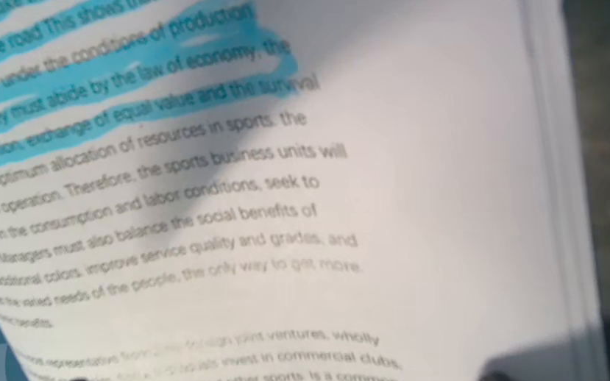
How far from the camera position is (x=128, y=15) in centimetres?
8.2

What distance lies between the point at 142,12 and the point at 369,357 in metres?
0.080

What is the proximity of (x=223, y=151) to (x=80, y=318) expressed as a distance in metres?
0.068

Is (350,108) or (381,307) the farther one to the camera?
(381,307)

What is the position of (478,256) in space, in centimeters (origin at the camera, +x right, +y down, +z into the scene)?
(2.9, 1.0, 8.8)

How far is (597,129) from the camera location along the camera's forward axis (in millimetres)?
63

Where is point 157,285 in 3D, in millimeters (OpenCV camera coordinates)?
(-35, 20, 117)

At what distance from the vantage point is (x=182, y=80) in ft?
0.286

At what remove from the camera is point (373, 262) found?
0.098m

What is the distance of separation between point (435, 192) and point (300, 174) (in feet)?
0.078

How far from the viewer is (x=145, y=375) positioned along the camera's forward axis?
0.435 feet

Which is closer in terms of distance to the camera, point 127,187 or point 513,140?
point 513,140

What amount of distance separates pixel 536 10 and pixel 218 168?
0.060 metres

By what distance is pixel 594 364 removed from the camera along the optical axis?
0.285 ft

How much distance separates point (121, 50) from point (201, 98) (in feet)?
0.054

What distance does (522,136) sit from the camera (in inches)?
2.88

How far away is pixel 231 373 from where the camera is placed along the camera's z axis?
0.125m

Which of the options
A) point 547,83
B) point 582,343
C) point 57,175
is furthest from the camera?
point 57,175

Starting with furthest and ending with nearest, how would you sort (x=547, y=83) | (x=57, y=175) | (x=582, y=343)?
(x=57, y=175), (x=582, y=343), (x=547, y=83)

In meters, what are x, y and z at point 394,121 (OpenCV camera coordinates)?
(0.014, -0.011, 0.079)

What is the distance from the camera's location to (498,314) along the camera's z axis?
9.3cm

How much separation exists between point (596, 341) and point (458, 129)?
38 mm

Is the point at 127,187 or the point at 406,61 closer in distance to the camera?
the point at 406,61
